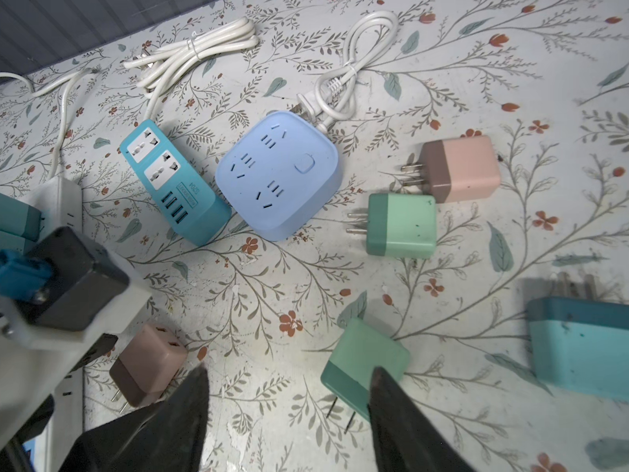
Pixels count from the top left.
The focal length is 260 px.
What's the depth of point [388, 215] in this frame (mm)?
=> 198
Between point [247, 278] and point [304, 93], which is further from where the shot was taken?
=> point [304, 93]
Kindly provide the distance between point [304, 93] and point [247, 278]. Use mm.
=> 199
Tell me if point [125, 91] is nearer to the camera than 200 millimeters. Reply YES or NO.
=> NO
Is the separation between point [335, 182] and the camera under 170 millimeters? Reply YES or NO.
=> NO
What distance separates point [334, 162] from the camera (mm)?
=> 219
